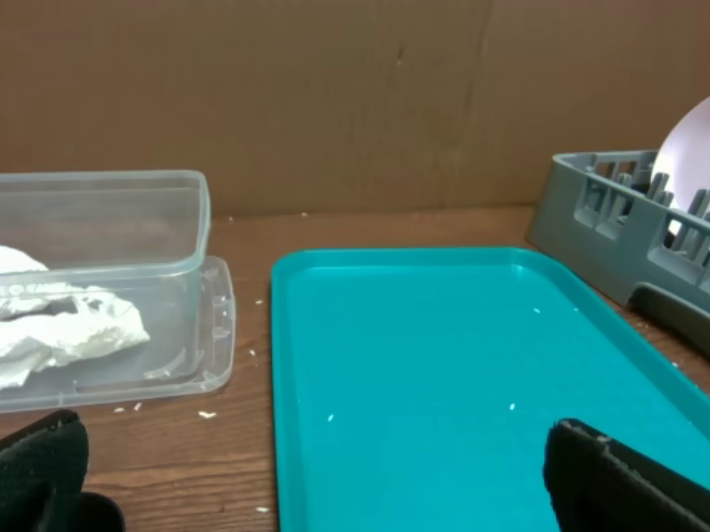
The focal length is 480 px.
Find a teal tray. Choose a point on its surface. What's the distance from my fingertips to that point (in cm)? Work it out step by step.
Where the fingertips would meet: at (313, 437), depth ≈ 9.5 cm
Teal tray: at (450, 346), depth ≈ 39.6 cm
Forward = object depth - fingertip depth = 39.6 - 9.5 = 30.1 cm
Right of the fingertips ≈ 11.0 cm
Down from the fingertips ≈ 3.1 cm
Total distance = √(forward² + right² + down²) = √(30.1² + 11.0² + 3.1²) = 32.2 cm
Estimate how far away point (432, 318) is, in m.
0.429
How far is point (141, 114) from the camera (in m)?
0.541
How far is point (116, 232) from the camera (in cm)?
44.5
